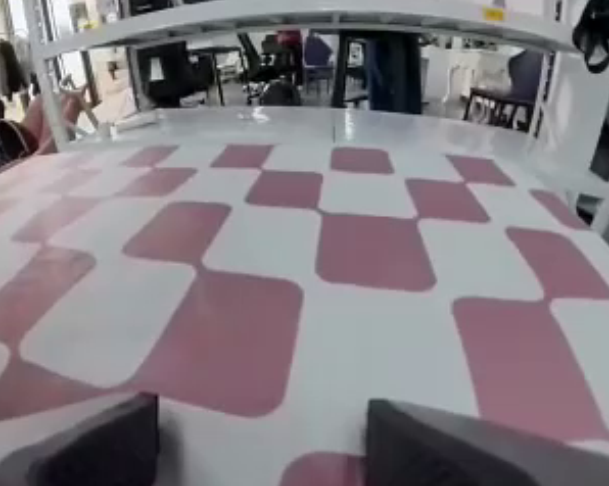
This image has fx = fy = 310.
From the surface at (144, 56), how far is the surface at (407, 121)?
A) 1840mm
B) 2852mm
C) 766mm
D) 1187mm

A

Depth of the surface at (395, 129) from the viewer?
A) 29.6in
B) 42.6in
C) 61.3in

B

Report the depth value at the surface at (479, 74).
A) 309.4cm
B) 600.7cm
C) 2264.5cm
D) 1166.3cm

A

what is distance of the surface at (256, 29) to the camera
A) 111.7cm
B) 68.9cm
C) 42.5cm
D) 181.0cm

A

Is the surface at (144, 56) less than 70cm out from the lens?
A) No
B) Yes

A

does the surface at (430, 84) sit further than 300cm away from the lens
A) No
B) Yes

B

